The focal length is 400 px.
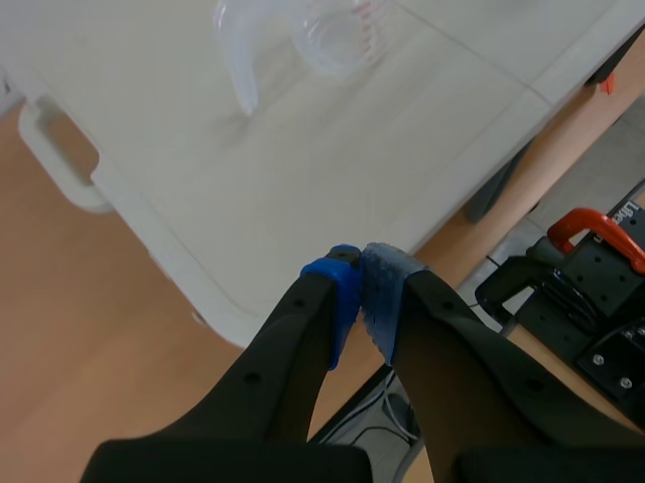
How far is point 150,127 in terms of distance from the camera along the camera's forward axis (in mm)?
320

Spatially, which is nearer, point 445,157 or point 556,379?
point 556,379

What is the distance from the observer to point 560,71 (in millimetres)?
277

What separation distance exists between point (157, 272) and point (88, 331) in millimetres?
122

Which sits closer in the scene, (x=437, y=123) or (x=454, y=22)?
(x=437, y=123)

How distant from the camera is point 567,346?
1.363 feet

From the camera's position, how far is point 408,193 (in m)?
0.271

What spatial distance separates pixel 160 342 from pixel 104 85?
31.4 cm

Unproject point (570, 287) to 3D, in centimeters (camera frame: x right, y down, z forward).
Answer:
(25.1, 3.9, 40.4)

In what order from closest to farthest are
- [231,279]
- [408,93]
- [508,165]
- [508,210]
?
[231,279]
[408,93]
[508,165]
[508,210]

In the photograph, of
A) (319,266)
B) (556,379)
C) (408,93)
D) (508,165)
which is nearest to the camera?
(556,379)

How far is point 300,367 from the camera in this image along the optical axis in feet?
0.262

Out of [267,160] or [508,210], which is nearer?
[267,160]

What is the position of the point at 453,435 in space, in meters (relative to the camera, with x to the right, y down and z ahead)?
(0.027, 0.039, 0.083)

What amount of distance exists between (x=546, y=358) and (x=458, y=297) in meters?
0.399

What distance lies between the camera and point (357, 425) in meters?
1.154

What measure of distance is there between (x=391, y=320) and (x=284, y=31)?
30.2 centimetres

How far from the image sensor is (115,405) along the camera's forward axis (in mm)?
496

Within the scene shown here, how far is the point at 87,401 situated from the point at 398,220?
476mm

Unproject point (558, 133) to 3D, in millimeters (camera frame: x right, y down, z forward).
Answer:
(298, -150, 503)

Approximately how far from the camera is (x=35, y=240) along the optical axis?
22.84 inches

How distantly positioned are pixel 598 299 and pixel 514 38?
0.292m

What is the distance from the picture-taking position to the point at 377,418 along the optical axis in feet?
3.766
